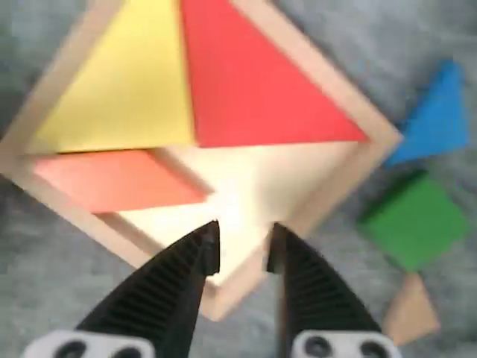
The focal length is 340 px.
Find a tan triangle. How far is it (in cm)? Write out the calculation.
Position in the image: (409, 314)
Edge pixels: (383, 319), (429, 299)
Span in pixels = sqrt((429 - 383)^2 + (319 - 299)^2) = 50 px
Real span: about 2.6 cm
Distance = focal length * real span / span in pixels = 340 * 2.6 / 50 = 17.7 cm
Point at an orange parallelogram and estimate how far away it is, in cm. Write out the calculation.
Position in the image: (112, 183)
Edge pixels: (118, 151), (122, 210)
Span in pixels = sqrt((122 - 118)^2 + (210 - 151)^2) = 59 px
Real span: about 2.6 cm
Distance = focal length * real span / span in pixels = 340 * 2.6 / 59 = 15.0 cm
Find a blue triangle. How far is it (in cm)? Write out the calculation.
Position in the image: (436, 116)
Edge pixels: (413, 108), (466, 143)
Span in pixels = sqrt((466 - 413)^2 + (143 - 108)^2) = 64 px
Real span: about 2.5 cm
Distance = focal length * real span / span in pixels = 340 * 2.5 / 64 = 13.3 cm
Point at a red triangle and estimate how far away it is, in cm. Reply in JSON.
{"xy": [253, 90], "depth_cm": 13.1}
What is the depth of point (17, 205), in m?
0.154
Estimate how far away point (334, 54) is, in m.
0.135
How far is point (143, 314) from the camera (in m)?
0.083
